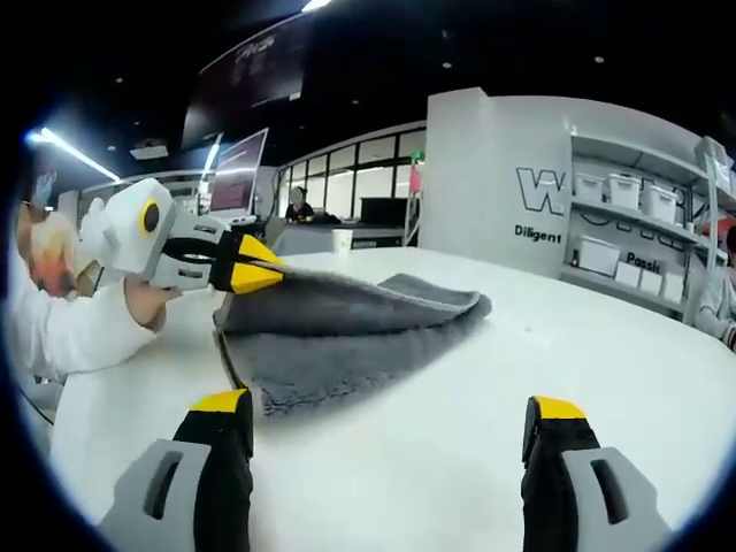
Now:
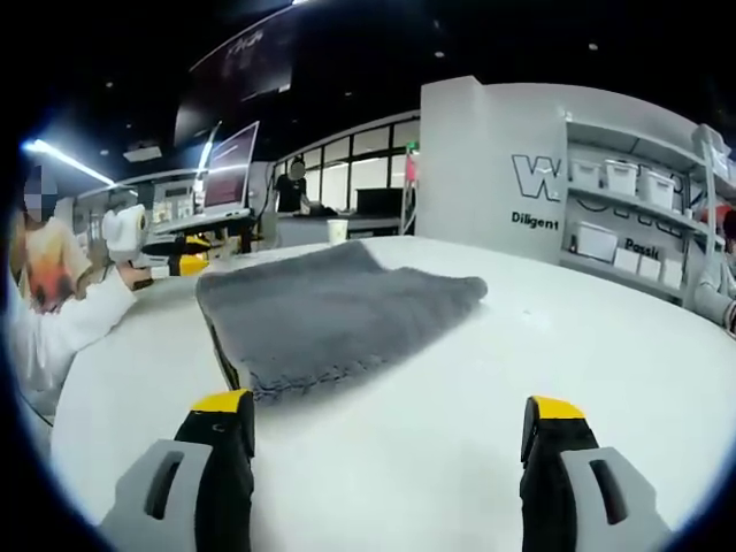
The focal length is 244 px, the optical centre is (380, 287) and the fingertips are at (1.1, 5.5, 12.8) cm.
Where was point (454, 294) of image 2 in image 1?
[458, 310]
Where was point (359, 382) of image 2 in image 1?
[365, 397]
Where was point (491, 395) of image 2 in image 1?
[493, 410]
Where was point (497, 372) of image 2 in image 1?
[499, 388]
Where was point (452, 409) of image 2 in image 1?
[455, 424]
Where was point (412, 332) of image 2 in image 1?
[417, 349]
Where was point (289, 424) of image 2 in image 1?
[296, 437]
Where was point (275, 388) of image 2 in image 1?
[286, 403]
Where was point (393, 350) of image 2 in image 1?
[400, 366]
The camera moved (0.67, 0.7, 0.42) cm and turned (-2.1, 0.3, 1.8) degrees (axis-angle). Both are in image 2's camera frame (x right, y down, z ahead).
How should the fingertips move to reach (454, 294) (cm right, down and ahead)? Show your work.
Match in image 1: (458, 310)
Lens distortion: small
With the camera's turn undone = (458, 310) rotated by (2.1, -0.3, -1.8) degrees = (457, 299)
Disparity in y = 299 - 294 = 5 px, too small to triangulate
Depth by eye ~ 30.9 cm
Right of the camera ~ 9.7 cm
Down from the camera ~ 1.0 cm
Offset = (right, down, depth) - fingertips = (9.7, 1.0, 30.9) - (1.1, 5.5, 12.8) = (8.6, -4.5, 18.1) cm
Between the fingers? no
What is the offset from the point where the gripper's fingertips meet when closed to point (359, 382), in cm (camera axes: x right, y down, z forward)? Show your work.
Match in image 1: (365, 397)
Lens distortion: small
With the camera's turn undone = (365, 397) rotated by (2.1, -0.3, -1.8) degrees = (367, 387)
Disparity in x = 367 - 359 = 8 px, too small to triangulate
Depth by eye ~ 18.4 cm
Right of the camera ~ -1.7 cm
Down from the camera ~ 7.6 cm
Offset = (right, down, depth) - fingertips = (-1.7, 7.6, 18.4) - (1.1, 5.5, 12.8) = (-2.8, 2.1, 5.6) cm
Between the fingers? no
